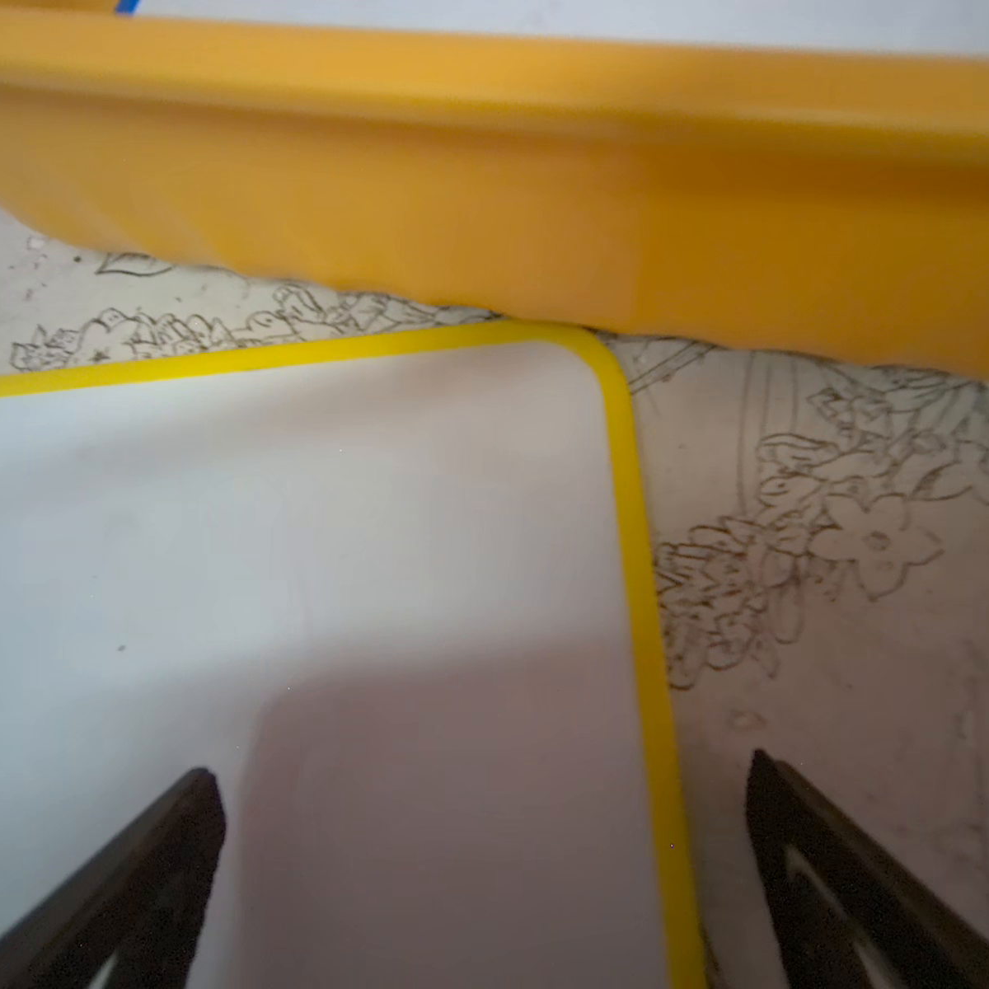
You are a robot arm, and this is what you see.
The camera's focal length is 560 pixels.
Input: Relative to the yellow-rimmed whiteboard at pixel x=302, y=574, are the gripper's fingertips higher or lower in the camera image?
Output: Lower
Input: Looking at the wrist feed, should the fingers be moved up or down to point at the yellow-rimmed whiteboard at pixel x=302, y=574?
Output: Up
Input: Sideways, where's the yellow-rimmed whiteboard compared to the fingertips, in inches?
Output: 1.6 in to the left
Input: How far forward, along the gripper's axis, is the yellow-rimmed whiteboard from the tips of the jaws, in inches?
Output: 1.5 in
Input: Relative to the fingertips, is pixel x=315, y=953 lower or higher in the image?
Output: Lower
